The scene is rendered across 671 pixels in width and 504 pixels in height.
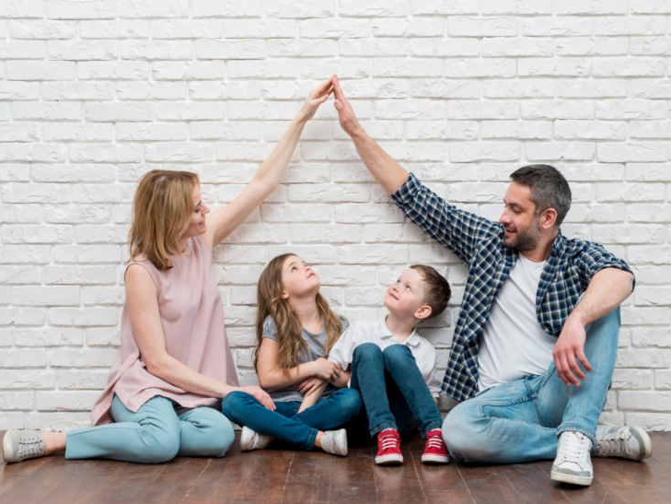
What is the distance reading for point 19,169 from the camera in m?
2.56

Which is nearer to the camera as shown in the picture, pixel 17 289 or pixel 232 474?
pixel 232 474

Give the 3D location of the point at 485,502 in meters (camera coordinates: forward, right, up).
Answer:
(1.69, 0.45, -0.75)

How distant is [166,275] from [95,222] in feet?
1.69

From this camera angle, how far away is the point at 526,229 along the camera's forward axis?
7.49ft

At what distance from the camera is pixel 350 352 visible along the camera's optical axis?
238 cm

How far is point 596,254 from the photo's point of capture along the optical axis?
7.09 feet

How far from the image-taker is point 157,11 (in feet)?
8.29

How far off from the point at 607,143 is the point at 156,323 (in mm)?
2090

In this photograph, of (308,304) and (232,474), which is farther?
(308,304)

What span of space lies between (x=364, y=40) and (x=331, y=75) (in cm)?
21

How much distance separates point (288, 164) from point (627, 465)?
1.79 m

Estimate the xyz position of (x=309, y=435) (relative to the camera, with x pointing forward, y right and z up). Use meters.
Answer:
(2.17, -0.10, -0.70)

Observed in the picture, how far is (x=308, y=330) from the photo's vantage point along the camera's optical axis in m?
2.44

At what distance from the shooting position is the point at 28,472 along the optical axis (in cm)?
198

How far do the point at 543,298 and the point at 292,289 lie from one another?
1.03 meters

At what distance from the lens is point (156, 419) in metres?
2.08

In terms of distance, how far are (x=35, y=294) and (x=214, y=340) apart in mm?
881

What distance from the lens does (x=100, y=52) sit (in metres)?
2.54

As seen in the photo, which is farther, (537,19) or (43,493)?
(537,19)

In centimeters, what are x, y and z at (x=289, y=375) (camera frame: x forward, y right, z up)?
(232, -19, -51)
